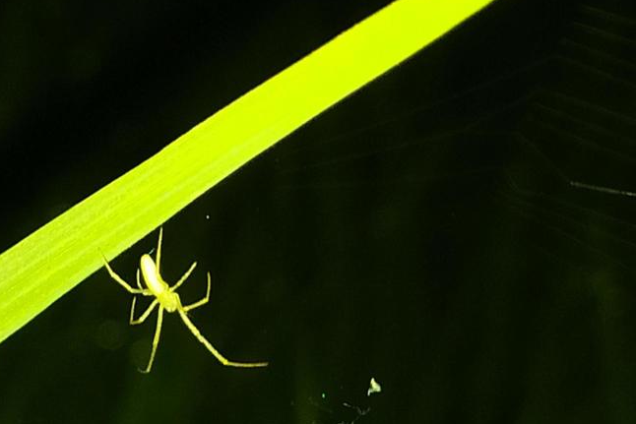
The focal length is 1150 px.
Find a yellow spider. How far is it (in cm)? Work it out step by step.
Pixel: (168, 304)
Opposite edges: (103, 259), (265, 367)
Apparent span = sqrt((265 - 103)**2 + (367 - 259)**2) = 195 px
Real span ~ 2.4 cm
Distance = focal length * real span / apparent span = 1150 * 2.4 / 195 = 14.2 cm
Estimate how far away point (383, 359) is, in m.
0.147
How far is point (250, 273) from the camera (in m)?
0.147
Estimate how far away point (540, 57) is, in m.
0.150
